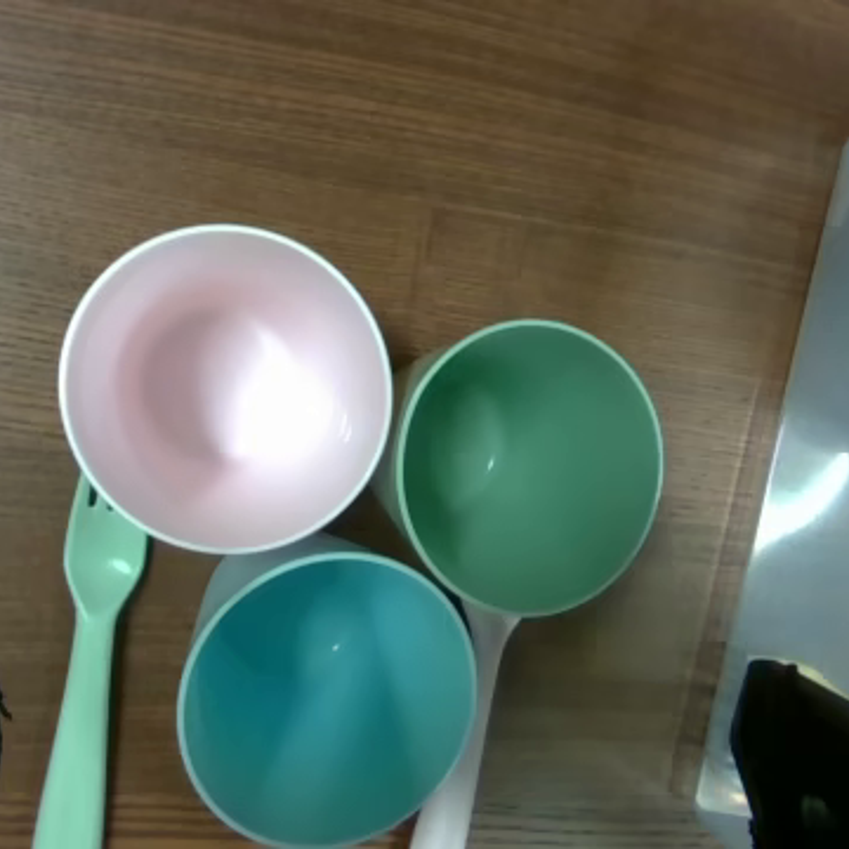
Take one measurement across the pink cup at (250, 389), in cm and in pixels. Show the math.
True size ≈ 7.6 cm
Endpoints: (60, 389), (390, 389)
Size in the image = 390 - 60 = 330 px
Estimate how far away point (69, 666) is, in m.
0.25
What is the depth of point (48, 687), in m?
0.25
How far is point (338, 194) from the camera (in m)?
0.26
